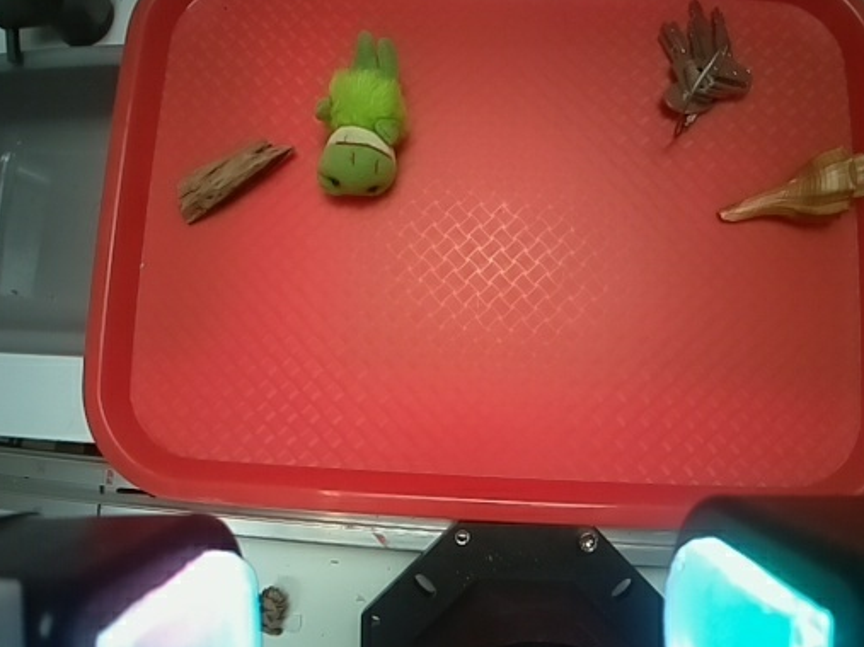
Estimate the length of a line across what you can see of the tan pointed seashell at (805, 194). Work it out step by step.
True span ≈ 2.4 cm
Edges: (795, 175), (818, 217)
Span in the image = √((818 − 795)² + (217 − 175)²) = 48 px
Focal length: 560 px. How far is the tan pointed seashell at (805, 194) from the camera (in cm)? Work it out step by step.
Distance from the camera = focal length × true span / span in the image = 560 × 2.4 / 48 = 28.0 cm
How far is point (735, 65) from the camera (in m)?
0.290
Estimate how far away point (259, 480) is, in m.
0.281
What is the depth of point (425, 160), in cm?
30.2
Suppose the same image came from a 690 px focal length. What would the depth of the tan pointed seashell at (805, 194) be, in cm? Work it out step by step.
Distance from the camera = focal length × true span / span in the image = 690 × 2.4 / 48 = 34.5 cm
